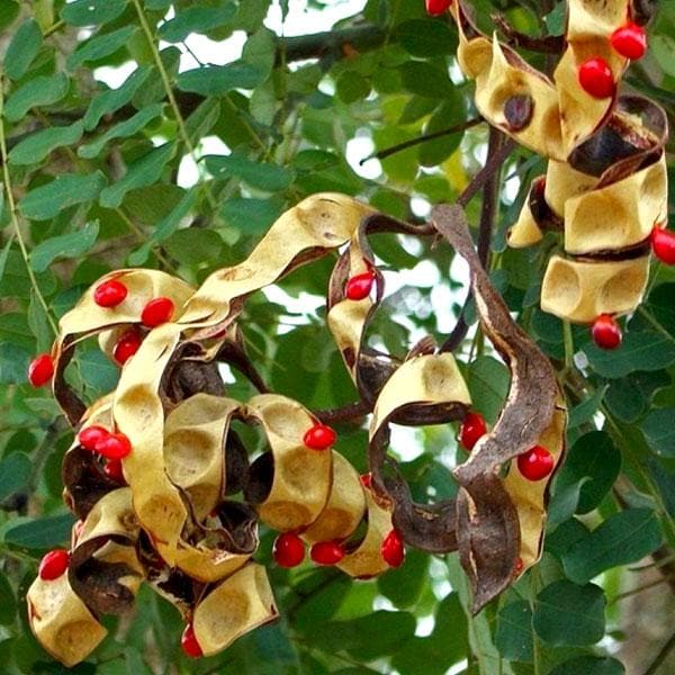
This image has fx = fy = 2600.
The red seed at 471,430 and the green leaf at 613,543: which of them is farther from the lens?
The green leaf.
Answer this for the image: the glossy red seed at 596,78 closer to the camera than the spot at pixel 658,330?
Yes.
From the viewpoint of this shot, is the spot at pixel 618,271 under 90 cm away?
Yes.
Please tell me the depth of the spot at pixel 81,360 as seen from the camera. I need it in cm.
Roughly 72.6 cm.
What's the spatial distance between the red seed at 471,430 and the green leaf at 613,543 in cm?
Roughly 15.2 cm.
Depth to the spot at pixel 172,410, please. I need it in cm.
Roughly 56.7 cm.
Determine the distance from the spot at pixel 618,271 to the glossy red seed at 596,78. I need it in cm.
Roughly 4.2 cm.
